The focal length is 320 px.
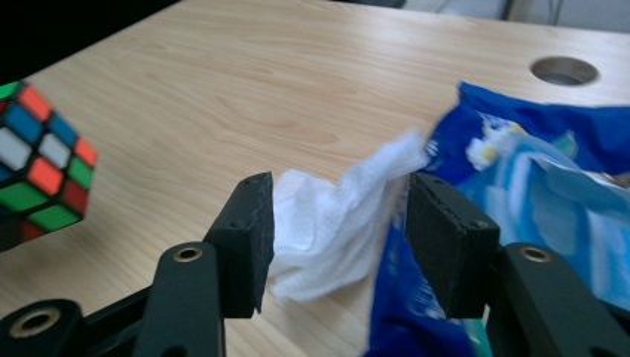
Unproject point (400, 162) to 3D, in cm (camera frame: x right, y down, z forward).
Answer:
(5.4, -1.0, 20.2)

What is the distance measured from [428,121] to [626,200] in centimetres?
14.5

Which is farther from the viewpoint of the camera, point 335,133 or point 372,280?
point 335,133

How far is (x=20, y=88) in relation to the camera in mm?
159

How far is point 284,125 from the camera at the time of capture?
0.908 feet

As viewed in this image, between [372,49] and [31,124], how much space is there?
0.296 m

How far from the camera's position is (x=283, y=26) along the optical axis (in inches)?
16.41

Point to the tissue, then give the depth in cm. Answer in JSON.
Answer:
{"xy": [335, 216], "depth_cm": 17.3}

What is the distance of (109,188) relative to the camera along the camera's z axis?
25.3 cm

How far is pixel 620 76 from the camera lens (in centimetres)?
26.4

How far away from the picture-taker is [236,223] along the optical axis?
0.241ft

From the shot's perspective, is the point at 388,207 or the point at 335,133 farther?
the point at 335,133

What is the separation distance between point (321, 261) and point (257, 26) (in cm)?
36.6

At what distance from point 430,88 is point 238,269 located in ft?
0.867

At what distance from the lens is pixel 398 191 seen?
202 mm

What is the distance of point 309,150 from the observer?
0.252 metres

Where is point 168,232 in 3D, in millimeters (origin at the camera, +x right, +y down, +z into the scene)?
(-97, 36, 215)

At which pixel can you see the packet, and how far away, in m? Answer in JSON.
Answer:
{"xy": [549, 171], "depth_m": 0.142}

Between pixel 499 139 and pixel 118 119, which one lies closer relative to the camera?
pixel 499 139
